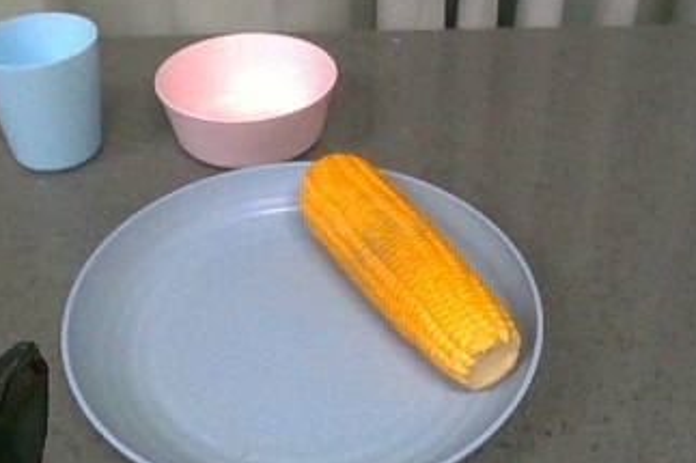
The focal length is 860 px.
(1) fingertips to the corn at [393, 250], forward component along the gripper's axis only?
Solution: Approx. 26.6 cm.
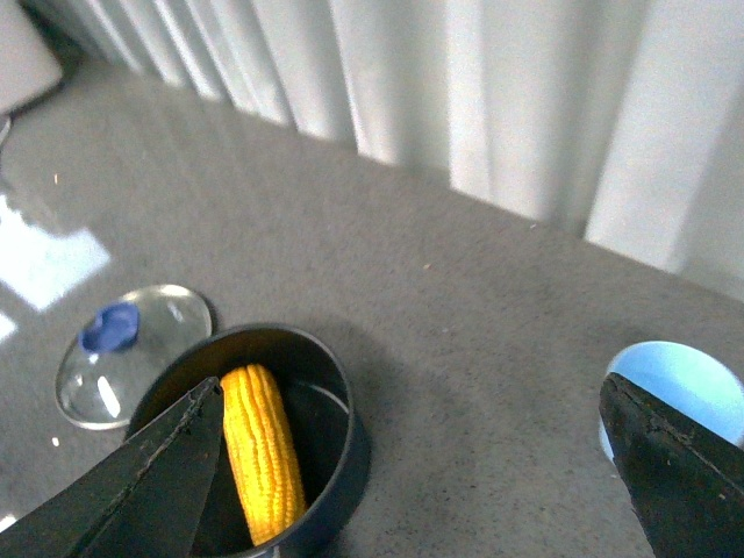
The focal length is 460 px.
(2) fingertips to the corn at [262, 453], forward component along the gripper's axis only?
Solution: Approx. 15.4 cm.
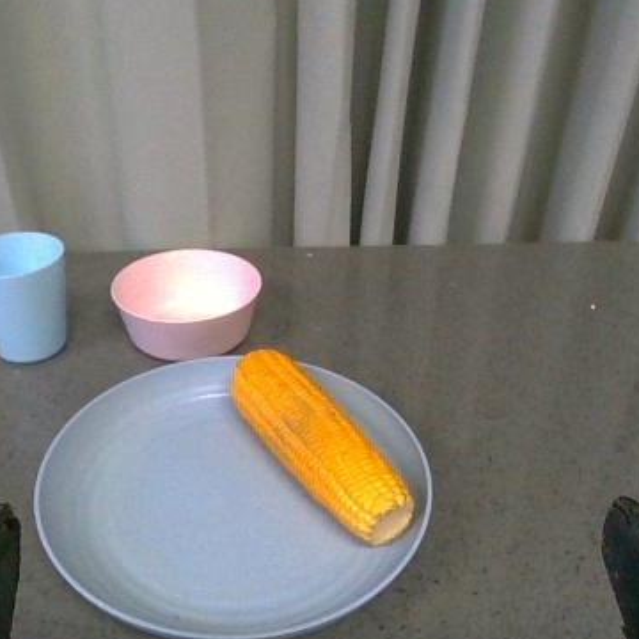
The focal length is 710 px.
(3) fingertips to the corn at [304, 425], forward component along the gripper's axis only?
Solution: Approx. 26.7 cm.
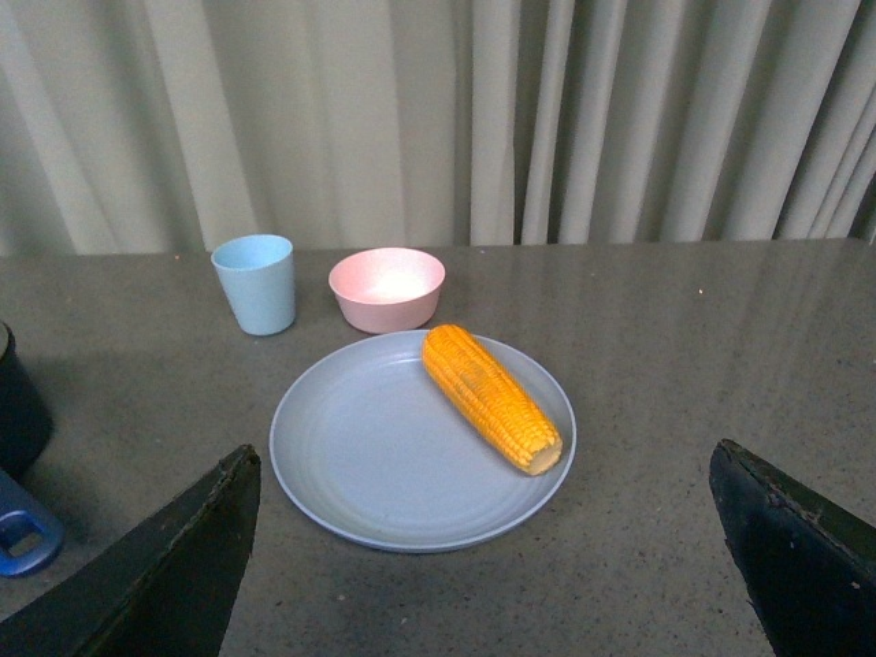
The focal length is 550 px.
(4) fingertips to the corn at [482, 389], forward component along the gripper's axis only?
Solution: Approx. 26.2 cm.
